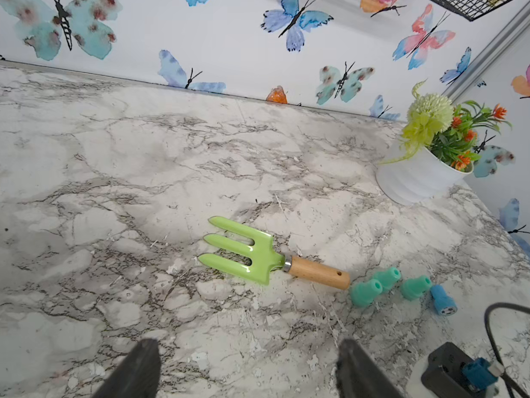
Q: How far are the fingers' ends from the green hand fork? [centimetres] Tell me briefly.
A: Close to 26.9cm.
